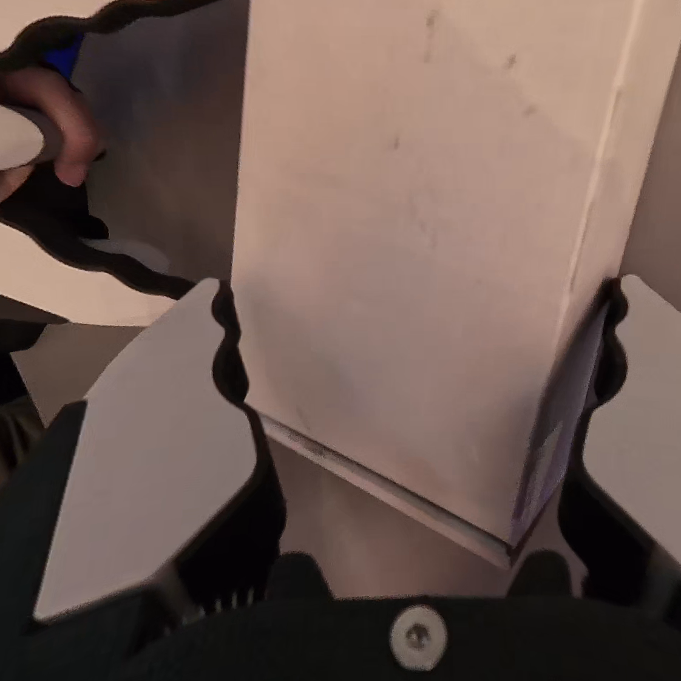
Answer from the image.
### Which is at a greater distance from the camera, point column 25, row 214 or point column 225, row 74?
point column 225, row 74

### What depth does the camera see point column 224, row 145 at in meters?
0.233 m

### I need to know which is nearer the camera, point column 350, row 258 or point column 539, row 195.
point column 539, row 195

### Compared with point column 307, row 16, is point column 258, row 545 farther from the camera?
no

